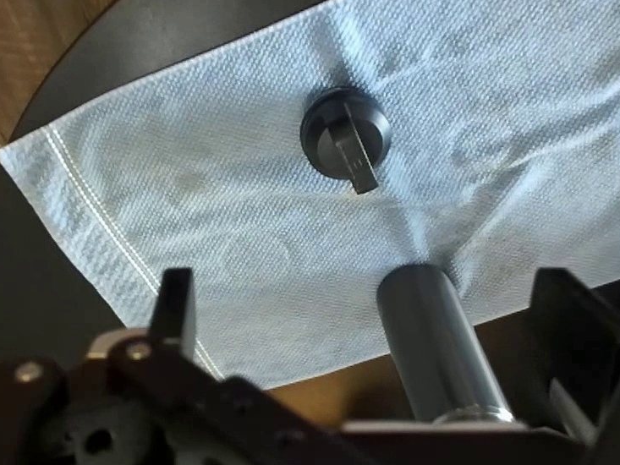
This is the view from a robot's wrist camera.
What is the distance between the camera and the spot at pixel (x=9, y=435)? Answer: 8.8 centimetres
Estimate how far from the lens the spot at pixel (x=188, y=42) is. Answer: 52.1 centimetres
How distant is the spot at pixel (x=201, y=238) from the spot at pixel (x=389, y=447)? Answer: 54.4 centimetres
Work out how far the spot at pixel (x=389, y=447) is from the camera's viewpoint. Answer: 9.6 centimetres
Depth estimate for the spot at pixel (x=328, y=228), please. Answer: 63.5 centimetres
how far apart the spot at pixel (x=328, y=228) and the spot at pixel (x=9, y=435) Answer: 55.1 centimetres
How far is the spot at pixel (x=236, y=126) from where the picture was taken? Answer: 56.2 centimetres
